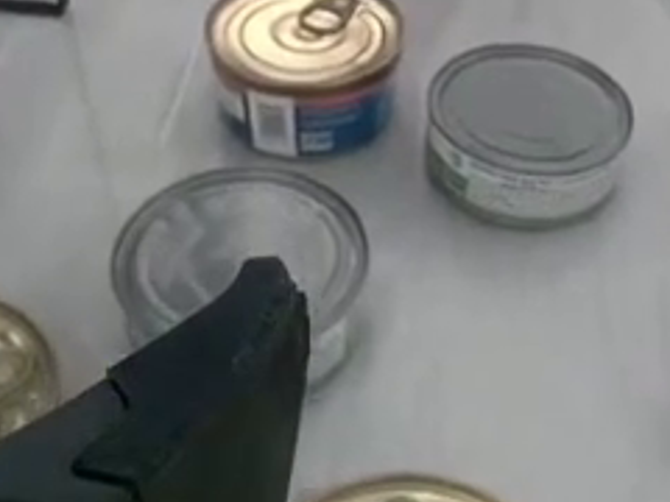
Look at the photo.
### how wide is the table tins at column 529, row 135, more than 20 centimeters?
no

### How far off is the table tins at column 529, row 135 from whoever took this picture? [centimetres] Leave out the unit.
37

